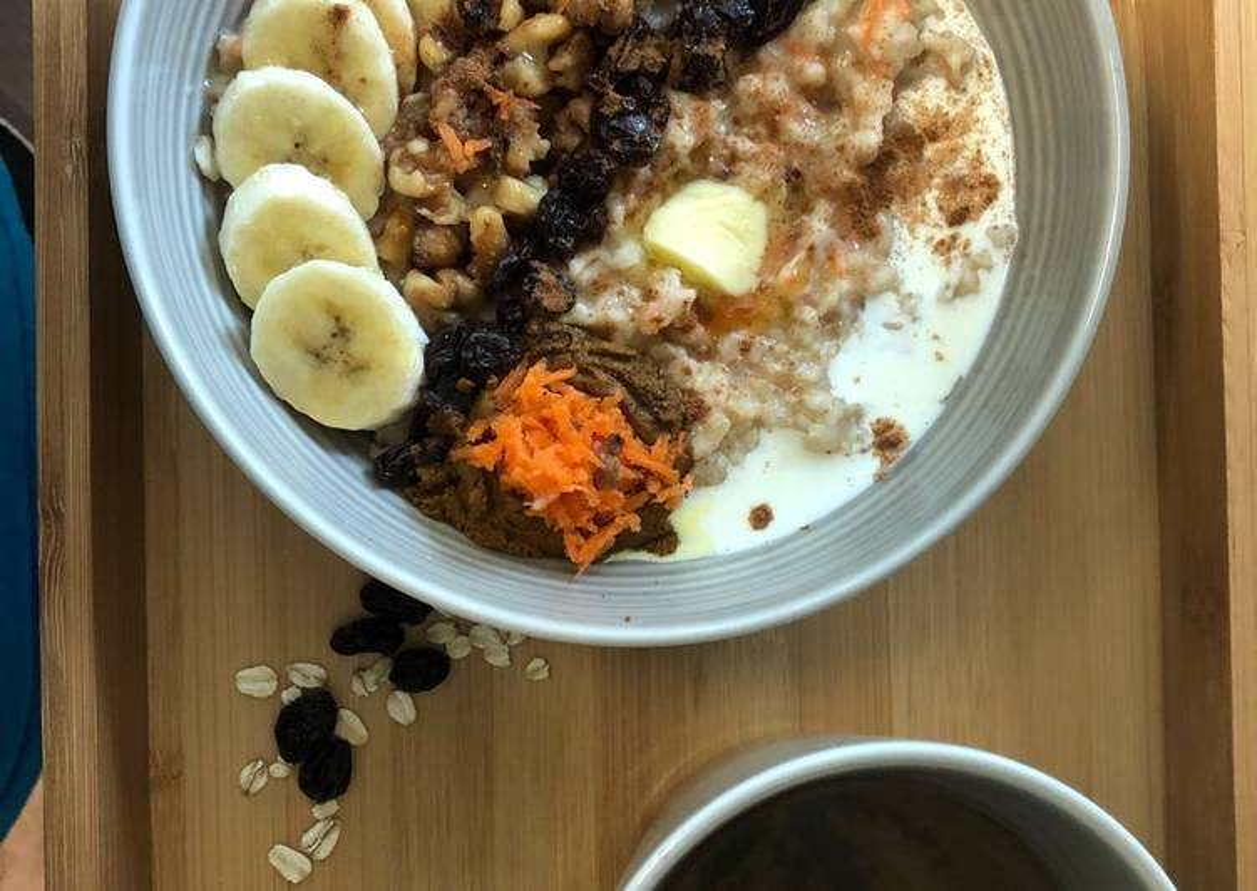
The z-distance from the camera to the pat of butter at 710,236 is 0.33m.
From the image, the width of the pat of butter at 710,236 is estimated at 0.02m.
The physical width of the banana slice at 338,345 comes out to 0.03m.
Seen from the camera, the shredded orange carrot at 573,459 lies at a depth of 0.31m.
